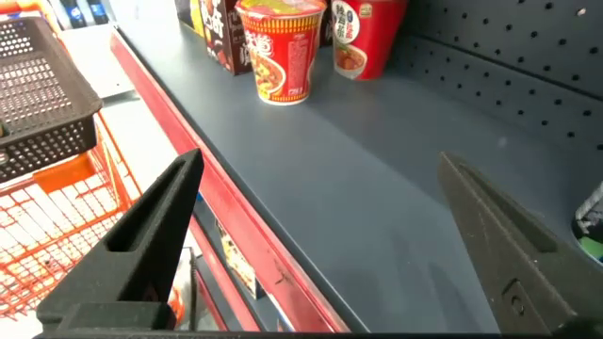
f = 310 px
The point at (x=524, y=299) has a depth from the camera of 8 cm.
From the camera's viewpoint, the farther of the point at (x=586, y=169) and the point at (x=168, y=221) is the point at (x=586, y=169).
The camera is separated from the point at (x=504, y=66) by 37 cm.
In camera coordinates, the point at (x=328, y=179) has a depth of 30 cm.
Of the pair the point at (x=23, y=152) and the point at (x=493, y=261), the one farther out is the point at (x=23, y=152).
